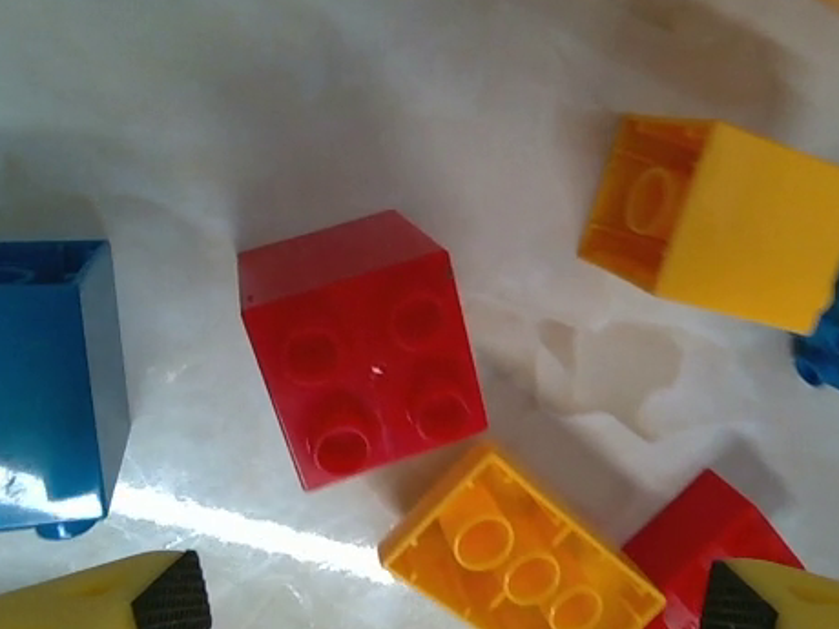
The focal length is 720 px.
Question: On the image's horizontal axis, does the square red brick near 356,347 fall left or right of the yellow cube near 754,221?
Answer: left

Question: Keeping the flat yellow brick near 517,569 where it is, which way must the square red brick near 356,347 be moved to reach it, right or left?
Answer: right

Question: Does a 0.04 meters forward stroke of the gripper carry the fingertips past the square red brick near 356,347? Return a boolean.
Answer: true

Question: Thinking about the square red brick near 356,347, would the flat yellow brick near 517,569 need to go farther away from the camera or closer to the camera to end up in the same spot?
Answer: closer

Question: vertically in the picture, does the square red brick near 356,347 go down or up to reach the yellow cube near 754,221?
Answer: up

